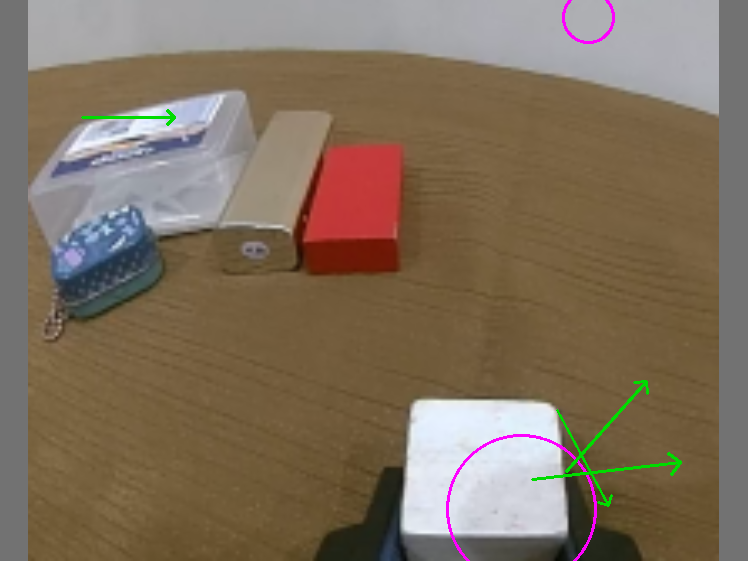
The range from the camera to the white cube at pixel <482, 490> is 9.1 cm.
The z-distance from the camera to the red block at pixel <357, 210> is 17.5 cm.
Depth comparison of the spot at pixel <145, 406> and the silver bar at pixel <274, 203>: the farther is the silver bar at pixel <274, 203>.
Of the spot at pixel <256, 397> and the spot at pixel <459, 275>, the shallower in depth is the spot at pixel <256, 397>.
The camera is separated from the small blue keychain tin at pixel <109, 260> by 16.4 cm.
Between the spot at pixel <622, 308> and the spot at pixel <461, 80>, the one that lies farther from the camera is the spot at pixel <461, 80>.
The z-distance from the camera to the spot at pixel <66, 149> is 20.2 cm.
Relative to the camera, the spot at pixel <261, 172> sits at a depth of 19.2 cm.
